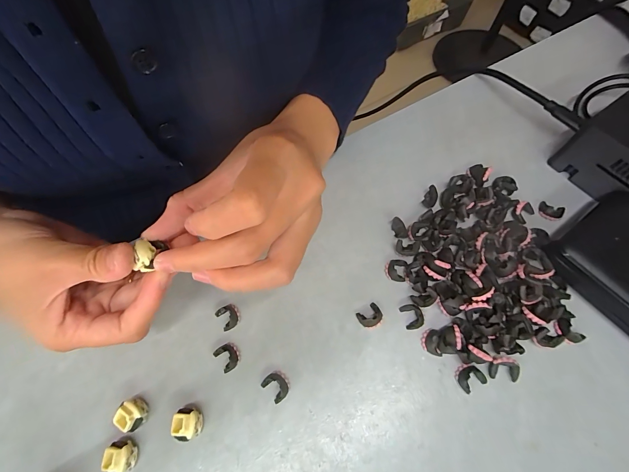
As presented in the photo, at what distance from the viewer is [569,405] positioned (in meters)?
0.20

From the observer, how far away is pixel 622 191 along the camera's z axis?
239 millimetres

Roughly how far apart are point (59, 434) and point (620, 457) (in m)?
0.32

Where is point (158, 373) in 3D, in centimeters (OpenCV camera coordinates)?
(-9.9, 8.7, 19.9)

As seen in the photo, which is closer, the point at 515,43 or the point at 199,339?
the point at 199,339

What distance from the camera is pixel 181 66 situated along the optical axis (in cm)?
16.5

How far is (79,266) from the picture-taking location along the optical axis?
0.511 ft

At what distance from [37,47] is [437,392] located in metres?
0.27

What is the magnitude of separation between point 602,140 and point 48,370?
39.5cm

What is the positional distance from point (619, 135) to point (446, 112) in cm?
11.8

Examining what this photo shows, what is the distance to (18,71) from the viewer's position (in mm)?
134

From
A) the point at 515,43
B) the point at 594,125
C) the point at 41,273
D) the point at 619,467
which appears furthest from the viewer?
the point at 515,43

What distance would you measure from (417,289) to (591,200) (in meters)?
0.15

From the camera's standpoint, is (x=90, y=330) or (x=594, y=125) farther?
(x=594, y=125)

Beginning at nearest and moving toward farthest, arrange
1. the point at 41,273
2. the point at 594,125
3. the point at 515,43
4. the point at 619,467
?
the point at 41,273 < the point at 619,467 < the point at 594,125 < the point at 515,43

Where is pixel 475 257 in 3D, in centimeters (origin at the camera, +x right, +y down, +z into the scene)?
(10.7, 1.5, 22.8)

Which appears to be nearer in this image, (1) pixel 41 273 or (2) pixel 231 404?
(1) pixel 41 273

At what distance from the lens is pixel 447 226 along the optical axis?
0.774 ft

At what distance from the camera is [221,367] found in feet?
0.67

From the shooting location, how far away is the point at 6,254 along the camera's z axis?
153 millimetres

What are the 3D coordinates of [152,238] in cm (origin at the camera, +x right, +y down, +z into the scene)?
(-8.5, 0.1, 16.4)

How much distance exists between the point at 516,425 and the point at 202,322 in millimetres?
198

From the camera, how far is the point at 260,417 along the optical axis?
0.626ft
